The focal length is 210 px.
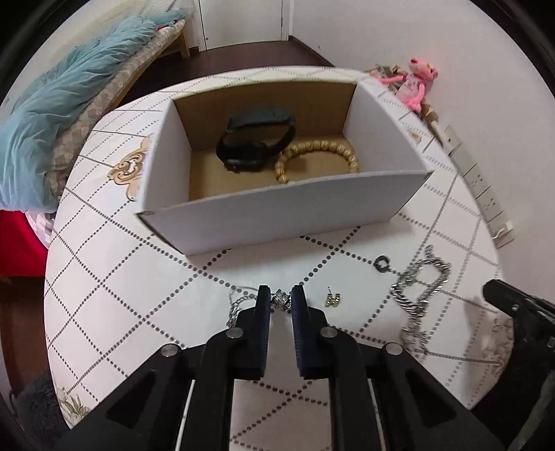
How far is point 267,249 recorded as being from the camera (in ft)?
0.527

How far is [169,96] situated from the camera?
26.2cm

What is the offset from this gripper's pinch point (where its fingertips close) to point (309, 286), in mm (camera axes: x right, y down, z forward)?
(22, 2, 19)

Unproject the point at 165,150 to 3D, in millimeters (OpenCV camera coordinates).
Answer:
(-81, -61, 128)

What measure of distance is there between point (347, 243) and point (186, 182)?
14.7cm

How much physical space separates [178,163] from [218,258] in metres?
0.086

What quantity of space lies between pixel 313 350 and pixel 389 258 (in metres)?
0.122

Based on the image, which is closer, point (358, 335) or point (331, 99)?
point (358, 335)

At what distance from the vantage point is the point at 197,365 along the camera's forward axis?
60 mm

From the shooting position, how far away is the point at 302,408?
112 millimetres

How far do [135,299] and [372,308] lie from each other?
0.616ft

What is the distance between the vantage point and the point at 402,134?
125 millimetres

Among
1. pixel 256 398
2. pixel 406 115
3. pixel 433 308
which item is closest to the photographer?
pixel 256 398

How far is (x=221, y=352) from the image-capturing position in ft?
0.199

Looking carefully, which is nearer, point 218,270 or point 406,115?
point 218,270

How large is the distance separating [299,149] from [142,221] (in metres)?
0.155

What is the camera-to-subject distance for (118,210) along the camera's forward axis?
0.568ft

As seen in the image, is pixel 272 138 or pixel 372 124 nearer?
pixel 372 124

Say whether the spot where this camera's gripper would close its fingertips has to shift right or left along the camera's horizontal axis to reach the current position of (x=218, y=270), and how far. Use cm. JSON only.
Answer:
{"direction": "left", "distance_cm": 4.5}

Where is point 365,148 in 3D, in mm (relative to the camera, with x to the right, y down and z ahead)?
(82, -84, 180)

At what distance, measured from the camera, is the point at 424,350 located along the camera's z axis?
126 millimetres

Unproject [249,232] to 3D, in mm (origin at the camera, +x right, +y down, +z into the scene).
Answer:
(-19, -2, 139)

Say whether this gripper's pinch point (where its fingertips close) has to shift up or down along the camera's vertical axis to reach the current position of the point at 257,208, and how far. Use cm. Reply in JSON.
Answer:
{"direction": "up", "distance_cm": 4.9}

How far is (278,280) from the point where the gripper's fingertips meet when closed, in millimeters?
21

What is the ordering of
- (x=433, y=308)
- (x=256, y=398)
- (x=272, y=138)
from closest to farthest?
(x=256, y=398), (x=433, y=308), (x=272, y=138)

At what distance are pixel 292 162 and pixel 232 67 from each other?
1.585 m

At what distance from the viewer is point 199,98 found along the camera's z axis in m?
0.146
